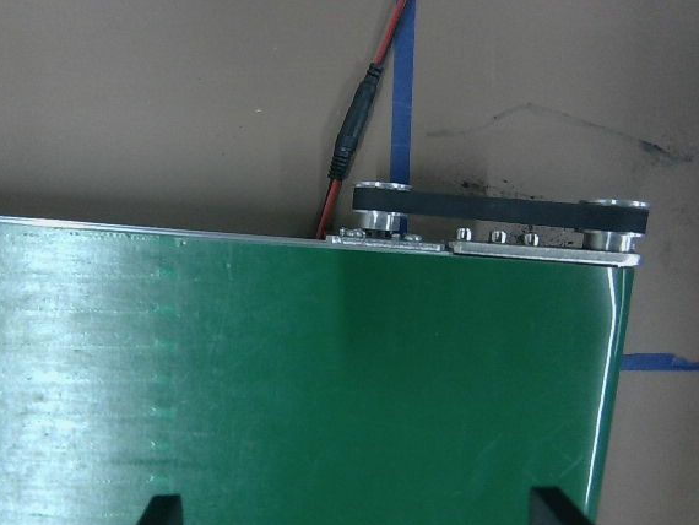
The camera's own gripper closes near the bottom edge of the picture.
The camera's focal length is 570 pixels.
| lateral correction for the belt at column 281, row 402 | 0.024 m left |
| wrist-cam vertical offset from the tool axis to the belt at column 281, row 402 | 0.004 m up |
